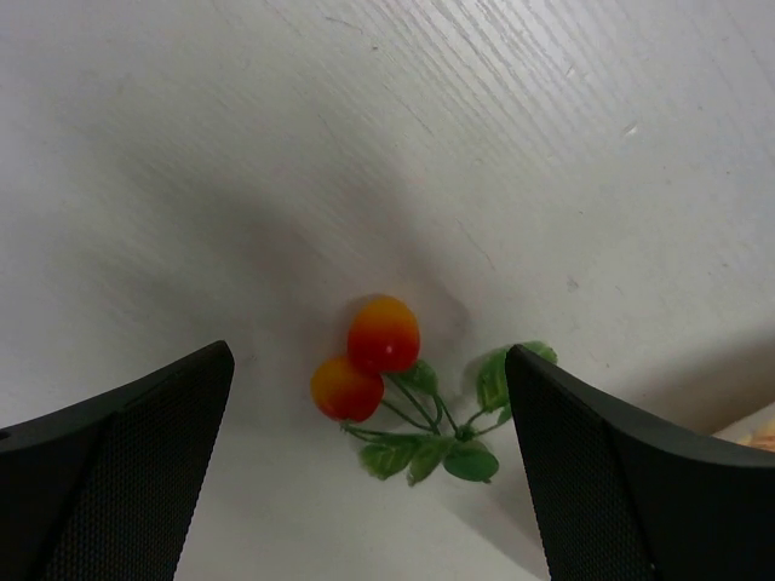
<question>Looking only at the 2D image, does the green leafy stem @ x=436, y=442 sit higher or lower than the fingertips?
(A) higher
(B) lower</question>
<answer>(B)</answer>
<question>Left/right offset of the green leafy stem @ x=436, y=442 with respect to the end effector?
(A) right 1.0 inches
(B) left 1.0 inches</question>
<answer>(A)</answer>
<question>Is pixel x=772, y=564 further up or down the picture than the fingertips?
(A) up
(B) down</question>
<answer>(B)</answer>
